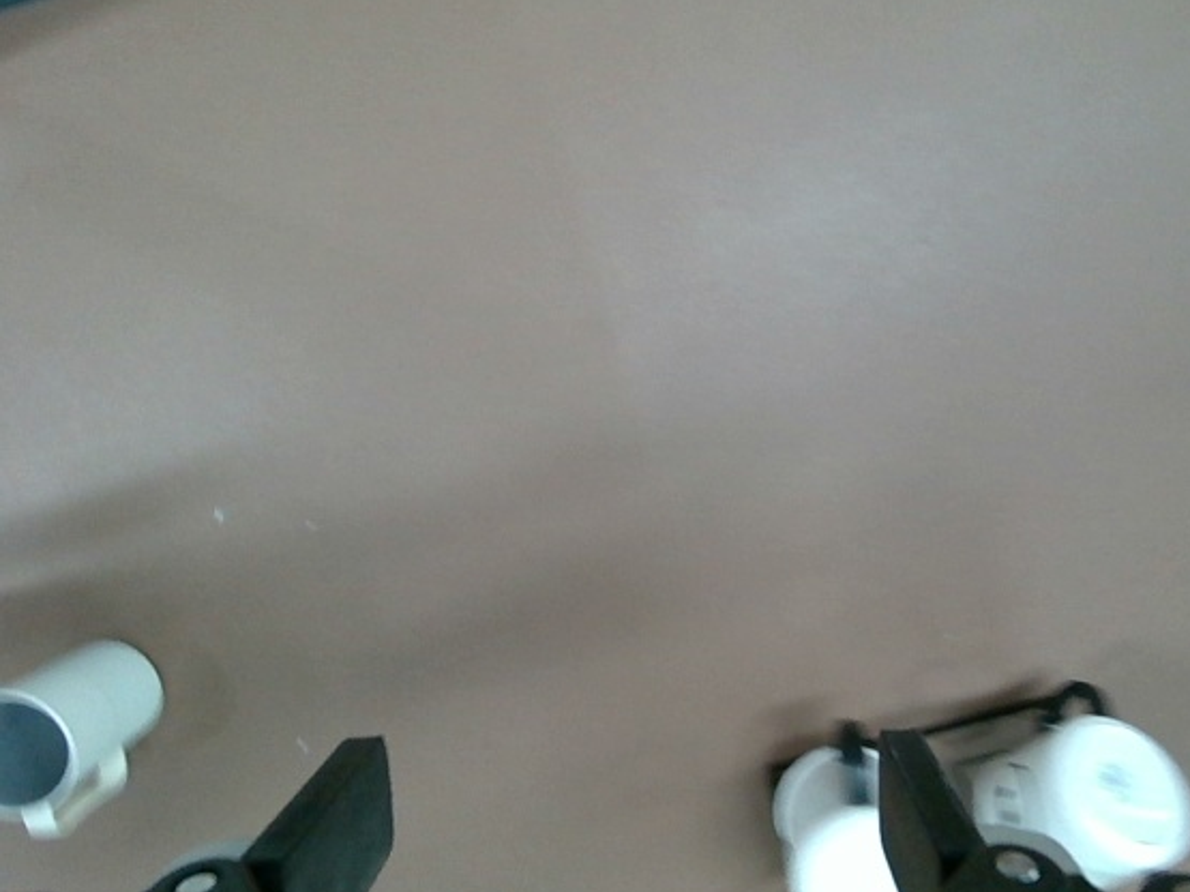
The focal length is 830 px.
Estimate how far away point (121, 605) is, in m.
0.613
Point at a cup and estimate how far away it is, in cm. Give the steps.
Pixel: (73, 719)
Endpoints: (81, 648), (81, 820)
Size in pixels = 820 - 648 = 172 px
Real size: about 11.7 cm
Distance from the camera = focal length * real size / size in pixels = 830 * 11.7 / 172 = 56.5 cm
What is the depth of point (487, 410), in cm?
59.0
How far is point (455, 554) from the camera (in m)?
0.605
